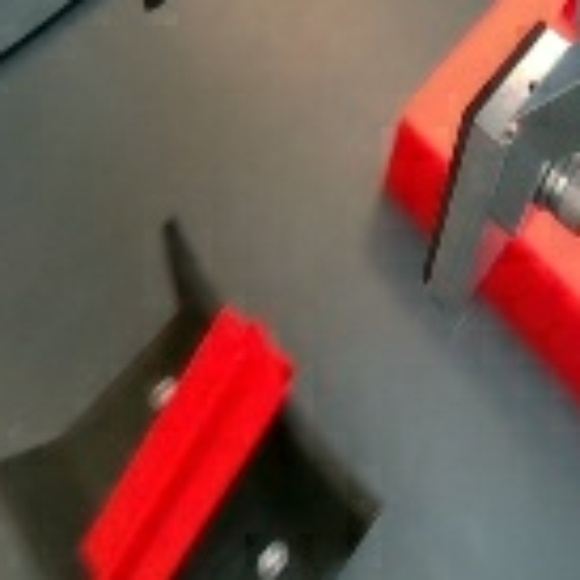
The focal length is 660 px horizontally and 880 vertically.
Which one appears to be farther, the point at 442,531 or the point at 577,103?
the point at 442,531

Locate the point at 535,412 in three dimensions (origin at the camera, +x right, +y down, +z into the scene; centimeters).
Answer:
(12.1, 4.5, 33.3)

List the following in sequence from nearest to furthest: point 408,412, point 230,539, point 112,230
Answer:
point 230,539 < point 408,412 < point 112,230

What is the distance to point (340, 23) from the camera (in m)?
0.404

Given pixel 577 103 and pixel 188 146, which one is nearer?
pixel 577 103

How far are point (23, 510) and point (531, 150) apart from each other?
0.775ft

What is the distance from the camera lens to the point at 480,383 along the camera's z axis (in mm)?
336

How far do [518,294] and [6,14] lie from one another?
30.7cm

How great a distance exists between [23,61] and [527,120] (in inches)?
13.79

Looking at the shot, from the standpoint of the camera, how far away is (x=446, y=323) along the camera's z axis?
344mm

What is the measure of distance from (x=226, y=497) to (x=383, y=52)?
220 millimetres

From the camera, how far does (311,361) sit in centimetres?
33.5

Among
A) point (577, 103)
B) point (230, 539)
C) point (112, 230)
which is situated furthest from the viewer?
point (112, 230)

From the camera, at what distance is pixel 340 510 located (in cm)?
26.3

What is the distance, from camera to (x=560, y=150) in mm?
102

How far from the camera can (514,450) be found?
326 millimetres

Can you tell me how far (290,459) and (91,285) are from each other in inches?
5.02

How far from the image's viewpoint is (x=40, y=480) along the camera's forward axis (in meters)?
0.285

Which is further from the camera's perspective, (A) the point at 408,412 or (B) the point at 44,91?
(B) the point at 44,91

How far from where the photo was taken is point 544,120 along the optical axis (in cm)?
10.1

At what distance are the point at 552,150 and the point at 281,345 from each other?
241 mm

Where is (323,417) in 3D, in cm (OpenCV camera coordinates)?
(1.6, 4.6, 32.6)

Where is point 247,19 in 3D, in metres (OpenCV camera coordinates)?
(-0.026, -0.126, 0.401)
